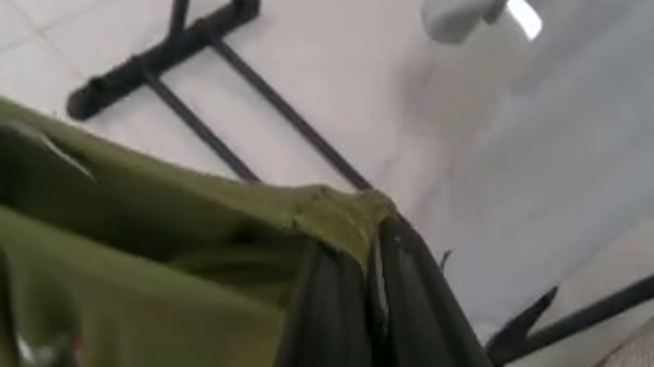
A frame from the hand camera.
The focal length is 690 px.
Of point [272, 3] and point [243, 149], the one sitting further away is point [272, 3].
As the crow flies, point [379, 37] to point [610, 185] is 2.8 ft.
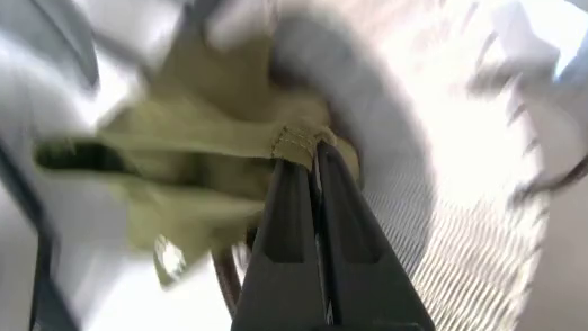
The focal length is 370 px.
As the crow flies, point [496, 212] to point [29, 109] is 2.3 ft.
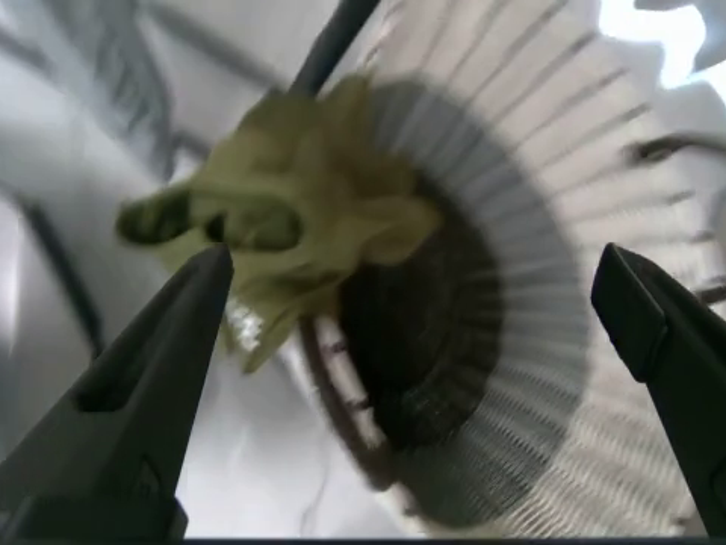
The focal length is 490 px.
As the crow flies, point [55, 103] to point [486, 335] is 2.2 ft.
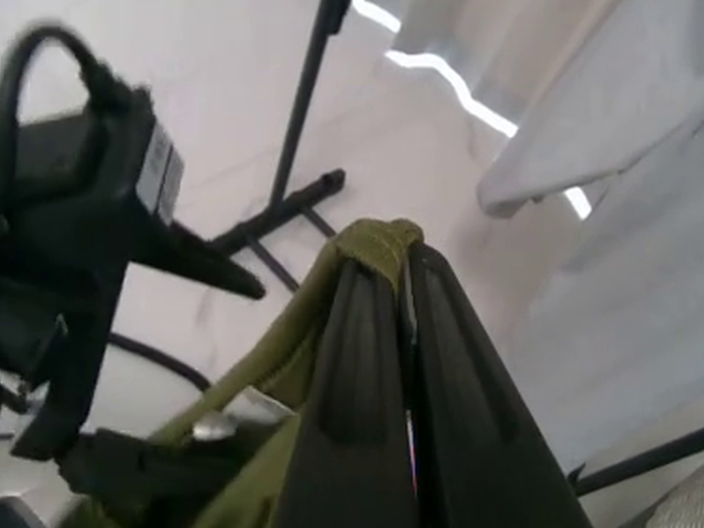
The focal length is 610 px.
As the crow flies, point [325, 70] to point [395, 162] is 1.0 ft.
